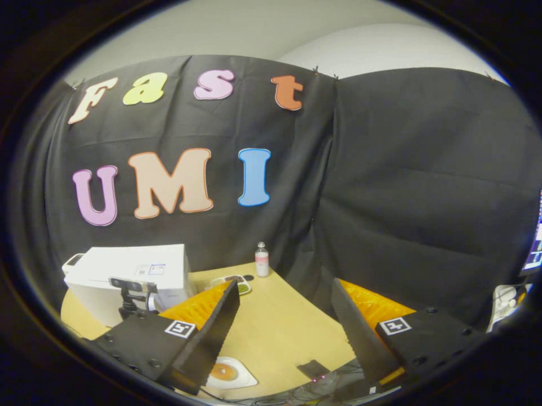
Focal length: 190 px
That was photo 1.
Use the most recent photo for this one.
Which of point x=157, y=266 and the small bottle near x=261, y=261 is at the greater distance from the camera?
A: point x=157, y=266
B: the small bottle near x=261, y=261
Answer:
B
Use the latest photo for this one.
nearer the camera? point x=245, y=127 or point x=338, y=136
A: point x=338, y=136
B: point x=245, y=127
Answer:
B
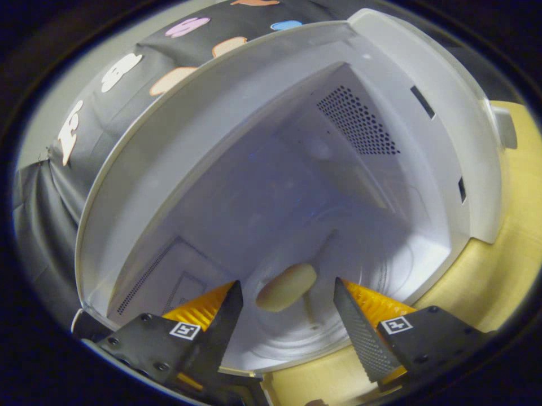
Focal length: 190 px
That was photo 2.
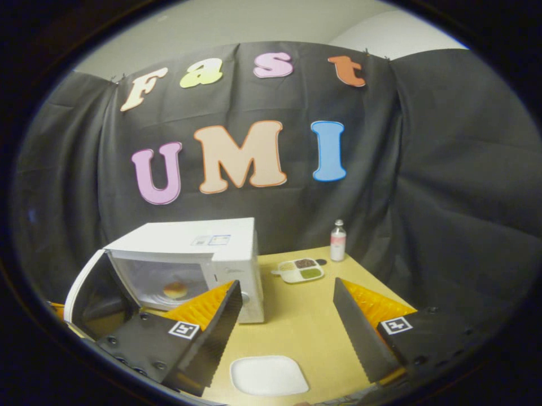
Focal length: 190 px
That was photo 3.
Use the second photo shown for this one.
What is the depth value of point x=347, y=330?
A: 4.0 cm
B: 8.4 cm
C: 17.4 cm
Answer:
B
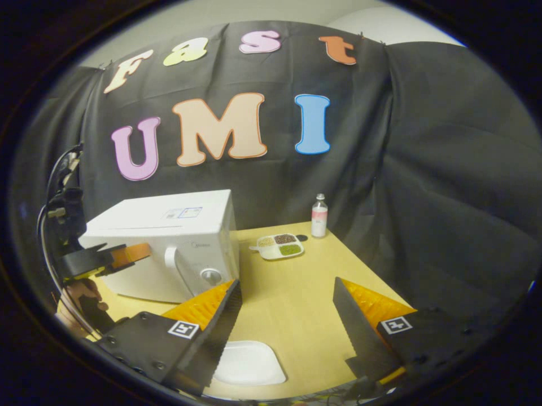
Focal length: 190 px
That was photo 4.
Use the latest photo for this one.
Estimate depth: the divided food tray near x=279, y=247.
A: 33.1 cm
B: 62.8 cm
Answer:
B
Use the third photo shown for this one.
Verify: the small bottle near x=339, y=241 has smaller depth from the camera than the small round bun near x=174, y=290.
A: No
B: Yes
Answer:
A
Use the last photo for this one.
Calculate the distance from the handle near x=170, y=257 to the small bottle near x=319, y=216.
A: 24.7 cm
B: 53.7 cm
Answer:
B
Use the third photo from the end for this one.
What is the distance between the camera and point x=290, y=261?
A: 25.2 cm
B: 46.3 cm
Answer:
A
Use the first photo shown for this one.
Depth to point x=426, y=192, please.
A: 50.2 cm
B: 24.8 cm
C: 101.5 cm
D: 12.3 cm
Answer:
A
